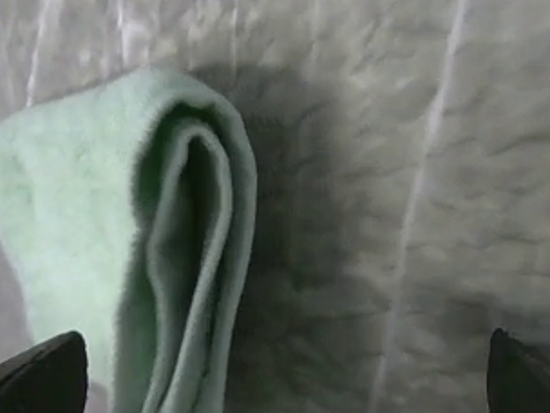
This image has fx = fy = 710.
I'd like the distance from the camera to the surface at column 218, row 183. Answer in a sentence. The surface at column 218, row 183 lies at roughly 17.6 cm from the camera.
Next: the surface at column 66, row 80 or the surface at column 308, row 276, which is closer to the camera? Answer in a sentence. Of the surface at column 66, row 80 and the surface at column 308, row 276, the camera is closer to the surface at column 308, row 276.
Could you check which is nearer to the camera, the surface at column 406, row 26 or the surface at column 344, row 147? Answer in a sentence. In this photo, of the surface at column 406, row 26 and the surface at column 344, row 147, the one closer to the camera is the surface at column 406, row 26.
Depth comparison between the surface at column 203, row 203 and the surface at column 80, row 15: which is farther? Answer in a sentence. Comparing how far the surface at column 203, row 203 and the surface at column 80, row 15 are from the camera, the farther is the surface at column 80, row 15.
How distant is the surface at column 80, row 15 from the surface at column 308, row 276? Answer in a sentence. The surface at column 308, row 276 and the surface at column 80, row 15 are 15.1 cm apart.
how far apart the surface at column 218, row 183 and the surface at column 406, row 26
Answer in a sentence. A string stretched from the surface at column 218, row 183 to the surface at column 406, row 26 would measure 5.9 cm.
